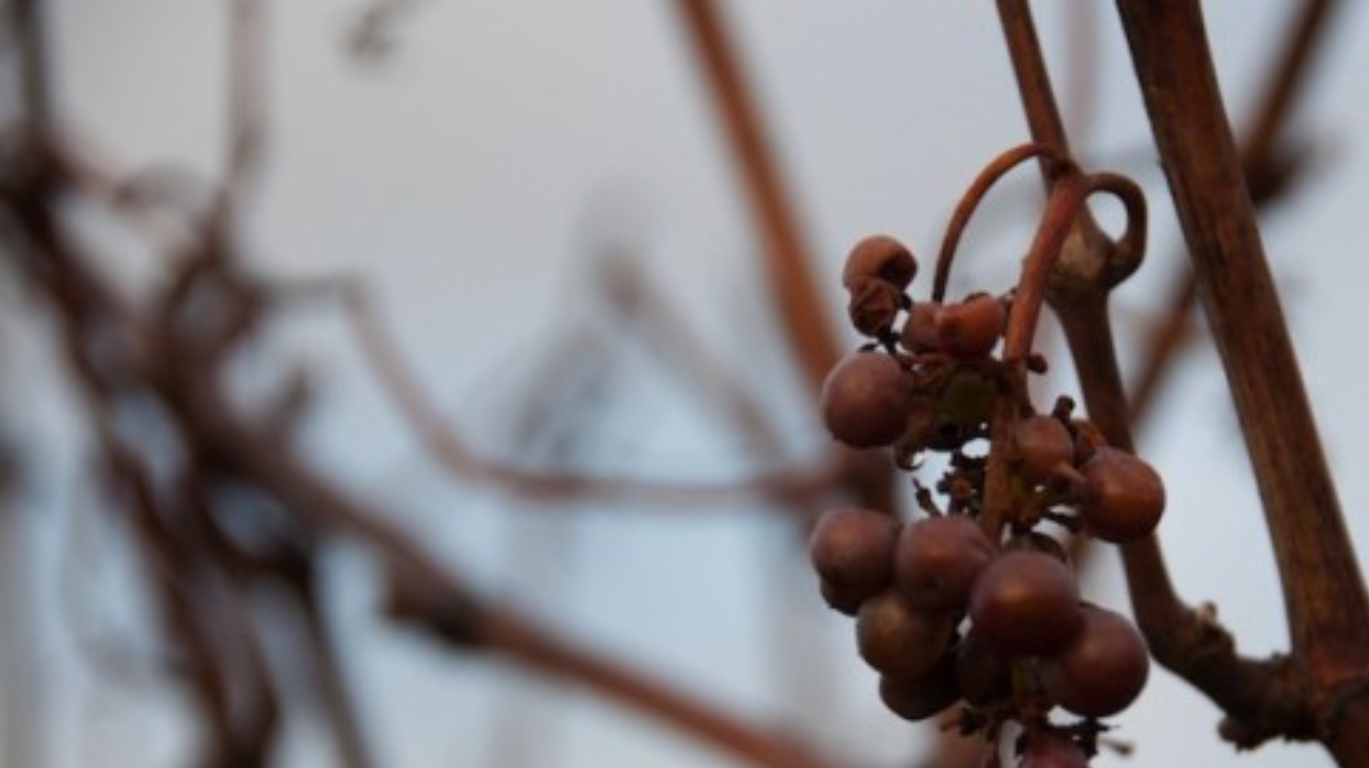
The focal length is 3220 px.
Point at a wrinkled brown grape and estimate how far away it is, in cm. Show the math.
Position in the image: (1026, 604)
Opposite edges: (974, 584), (1077, 621)
Size in the image = sqrt((1077 - 974)^2 + (621 - 584)^2) = 109 px
True size ≈ 1.2 cm
Depth = focal length * true size / size in the image = 3220 * 1.2 / 109 = 35.4 cm
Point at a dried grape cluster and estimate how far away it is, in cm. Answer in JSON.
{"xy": [986, 567], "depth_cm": 35.7}
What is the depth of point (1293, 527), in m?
0.398
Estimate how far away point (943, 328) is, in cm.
36.5
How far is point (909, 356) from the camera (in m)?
0.374
